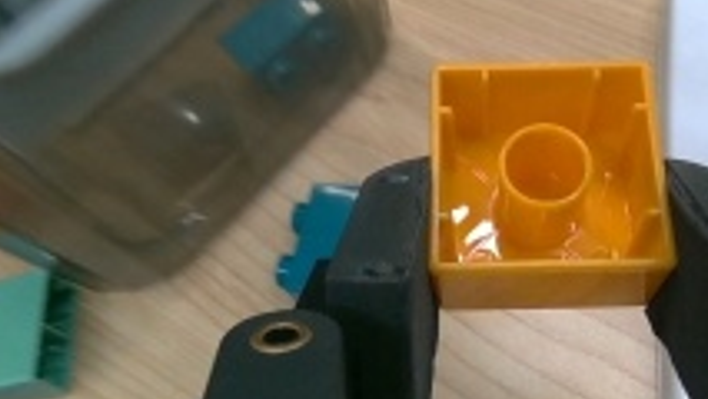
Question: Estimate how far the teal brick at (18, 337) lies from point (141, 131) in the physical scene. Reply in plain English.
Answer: Somewhere around 0.073 metres.

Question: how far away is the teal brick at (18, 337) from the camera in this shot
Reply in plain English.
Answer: Roughly 0.207 metres from the viewpoint.

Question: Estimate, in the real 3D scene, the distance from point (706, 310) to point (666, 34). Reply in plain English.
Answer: It comes to 0.153 metres.

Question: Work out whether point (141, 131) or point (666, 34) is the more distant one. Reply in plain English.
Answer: It's point (666, 34).

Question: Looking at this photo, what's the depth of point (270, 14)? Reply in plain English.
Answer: 0.180 metres.

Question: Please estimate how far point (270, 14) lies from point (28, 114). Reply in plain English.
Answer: Approximately 0.080 metres.

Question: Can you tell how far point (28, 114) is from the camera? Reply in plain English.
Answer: I'd estimate 0.112 metres.

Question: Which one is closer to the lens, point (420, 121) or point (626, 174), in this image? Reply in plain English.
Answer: Looks like point (626, 174).

